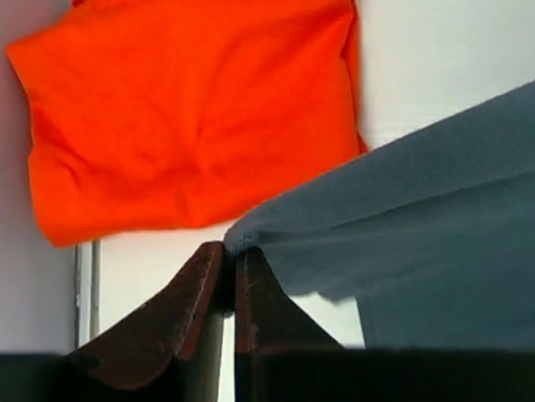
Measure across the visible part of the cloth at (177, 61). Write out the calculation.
True span ≈ 24.8 cm
Opposite edges: (25, 88), (357, 31)
Span in pixels = sqrt((357 - 25)^2 + (88 - 31)^2) = 337 px
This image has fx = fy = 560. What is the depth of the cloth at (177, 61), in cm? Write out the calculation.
Depth = focal length * true span / span in pixels = 560 * 24.8 / 337 = 41.2 cm
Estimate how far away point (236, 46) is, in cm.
38.5
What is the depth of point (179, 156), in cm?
40.4
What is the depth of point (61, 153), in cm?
41.6
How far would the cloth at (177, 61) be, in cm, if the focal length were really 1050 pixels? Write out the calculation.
Depth = focal length * true span / span in pixels = 1050 * 24.8 / 337 = 77.3 cm
